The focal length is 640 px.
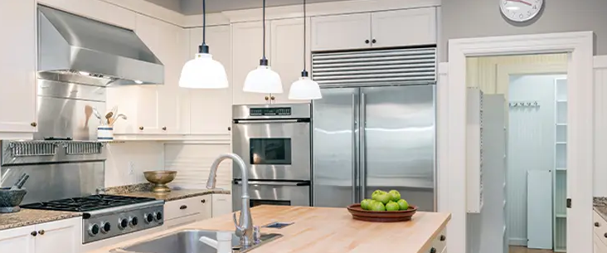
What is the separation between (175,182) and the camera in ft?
18.8

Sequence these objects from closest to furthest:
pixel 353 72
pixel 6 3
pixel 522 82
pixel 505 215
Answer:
pixel 6 3, pixel 353 72, pixel 505 215, pixel 522 82

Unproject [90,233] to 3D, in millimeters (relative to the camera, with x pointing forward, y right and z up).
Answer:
(3688, -1274, -641)

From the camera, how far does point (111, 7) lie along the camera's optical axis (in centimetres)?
454

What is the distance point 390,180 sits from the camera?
4901mm

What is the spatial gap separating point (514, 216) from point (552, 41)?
3634 mm

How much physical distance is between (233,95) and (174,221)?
4.17 ft

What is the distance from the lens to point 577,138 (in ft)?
14.9

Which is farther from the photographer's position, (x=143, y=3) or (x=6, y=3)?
(x=143, y=3)

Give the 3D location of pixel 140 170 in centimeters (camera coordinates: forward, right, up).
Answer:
(541, -142, -38)

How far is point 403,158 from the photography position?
15.9 ft

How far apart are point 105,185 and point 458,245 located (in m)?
2.72

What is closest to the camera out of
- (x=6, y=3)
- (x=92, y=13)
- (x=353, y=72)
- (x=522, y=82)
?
(x=6, y=3)

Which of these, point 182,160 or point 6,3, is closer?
point 6,3

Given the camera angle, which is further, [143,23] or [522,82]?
[522,82]

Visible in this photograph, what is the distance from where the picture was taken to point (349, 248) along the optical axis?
2571 mm

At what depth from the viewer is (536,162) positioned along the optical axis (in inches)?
297

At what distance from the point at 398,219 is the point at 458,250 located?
1.54 metres

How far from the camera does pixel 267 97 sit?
17.4 feet

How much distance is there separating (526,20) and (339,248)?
2779 millimetres

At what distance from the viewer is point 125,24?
15.5ft

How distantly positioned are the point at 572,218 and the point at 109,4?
11.7ft

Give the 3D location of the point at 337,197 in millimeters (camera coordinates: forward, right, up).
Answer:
(5054, 259, -563)
